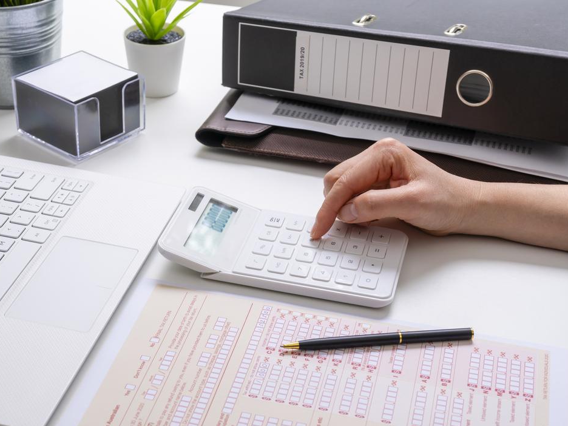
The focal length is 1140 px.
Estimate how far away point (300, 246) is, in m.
0.896
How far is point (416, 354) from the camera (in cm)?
82.2
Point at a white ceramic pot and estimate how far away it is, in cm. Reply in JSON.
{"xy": [156, 63], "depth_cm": 110.0}
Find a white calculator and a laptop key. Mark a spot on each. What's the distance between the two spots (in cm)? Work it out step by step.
White calculator: at (284, 251), depth ≈ 89.0 cm
Laptop key: at (2, 279), depth ≈ 86.2 cm
Difference in the image plane ≈ 21.7 cm
Depth difference = 89.0 − 86.2 = 2.8 cm
Distance = √(difference in the image plane² + depth difference²) = √(21.7² + 2.8²) = 21.9 cm
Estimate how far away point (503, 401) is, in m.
0.789
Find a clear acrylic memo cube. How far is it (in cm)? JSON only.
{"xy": [80, 104], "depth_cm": 98.4}
